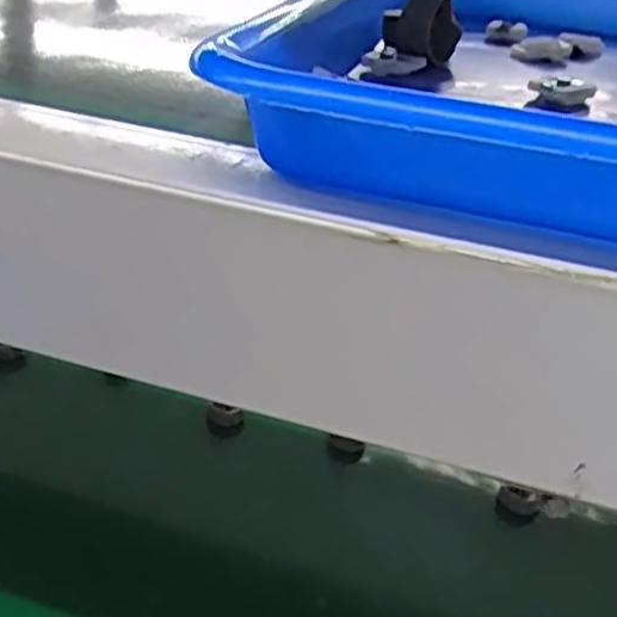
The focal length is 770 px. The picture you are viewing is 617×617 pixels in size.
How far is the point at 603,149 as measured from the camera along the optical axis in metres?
0.151

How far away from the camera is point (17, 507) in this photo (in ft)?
3.494

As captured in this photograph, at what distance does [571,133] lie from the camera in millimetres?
152

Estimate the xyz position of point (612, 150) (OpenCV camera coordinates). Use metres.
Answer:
(0.057, -0.029, 0.151)

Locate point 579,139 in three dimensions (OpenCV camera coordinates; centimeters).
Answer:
(5.1, -3.2, 15.1)

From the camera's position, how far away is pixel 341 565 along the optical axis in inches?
35.35

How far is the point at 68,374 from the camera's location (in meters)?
0.866

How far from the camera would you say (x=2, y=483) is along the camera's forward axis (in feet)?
3.368

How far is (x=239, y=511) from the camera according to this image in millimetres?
998

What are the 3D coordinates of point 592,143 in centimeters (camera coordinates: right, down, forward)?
(5.3, -3.1, 15.1)

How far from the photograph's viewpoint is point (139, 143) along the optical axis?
22.0cm

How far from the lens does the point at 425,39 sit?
292 millimetres
